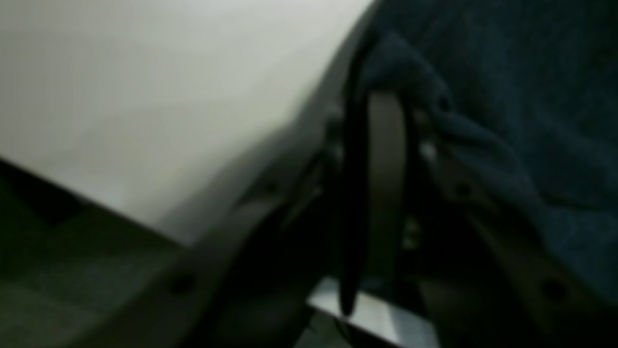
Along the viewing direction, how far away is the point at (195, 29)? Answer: Roughly 11.4 centimetres.
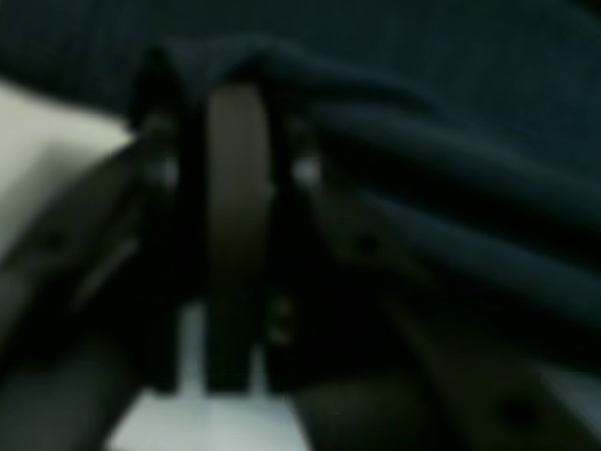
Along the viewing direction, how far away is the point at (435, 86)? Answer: Roughly 18.2 centimetres.
